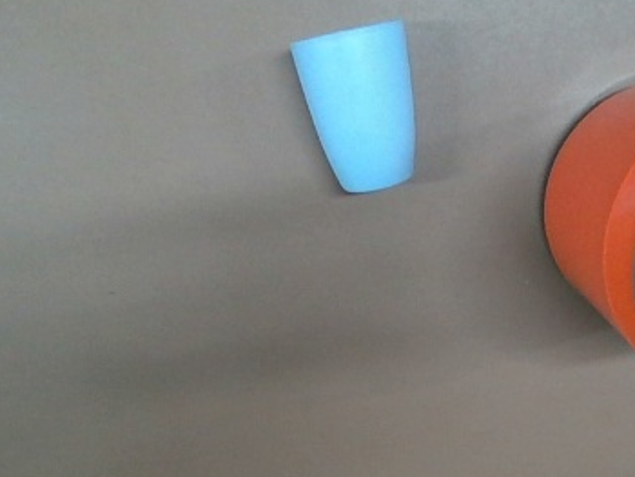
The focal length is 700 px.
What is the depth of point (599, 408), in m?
0.614
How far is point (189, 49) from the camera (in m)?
0.509
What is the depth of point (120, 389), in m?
0.596
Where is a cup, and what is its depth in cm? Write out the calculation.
Pixel: (354, 69)
Endpoints: (346, 31), (385, 187)
Apparent size = √((385 - 346)² + (187 - 31)²) = 161 px
Physical size ≈ 10.5 cm
Depth = focal length · physical size / apparent size = 700 · 10.5 / 161 = 45.7 cm
